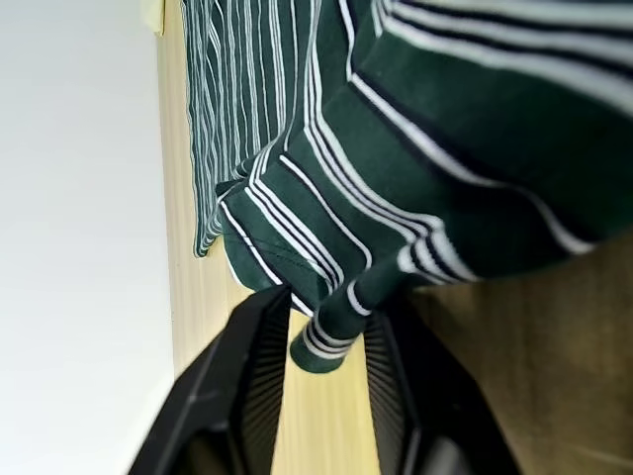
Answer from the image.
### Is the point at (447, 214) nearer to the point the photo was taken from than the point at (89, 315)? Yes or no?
yes

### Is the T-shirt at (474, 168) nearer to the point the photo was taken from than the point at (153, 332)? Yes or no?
yes

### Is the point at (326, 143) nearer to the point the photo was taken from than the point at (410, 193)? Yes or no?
no

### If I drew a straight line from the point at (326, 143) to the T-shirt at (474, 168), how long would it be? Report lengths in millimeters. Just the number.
50

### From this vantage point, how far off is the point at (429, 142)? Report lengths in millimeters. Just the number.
67

